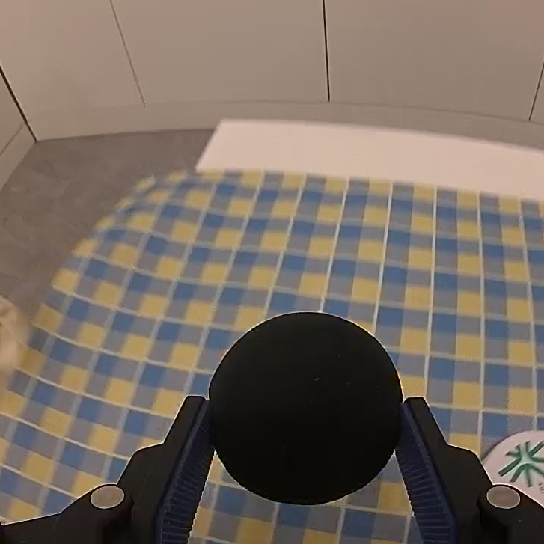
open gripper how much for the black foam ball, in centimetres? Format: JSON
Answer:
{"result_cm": 4.9}
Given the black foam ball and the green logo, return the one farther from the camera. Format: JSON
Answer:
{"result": "green logo"}
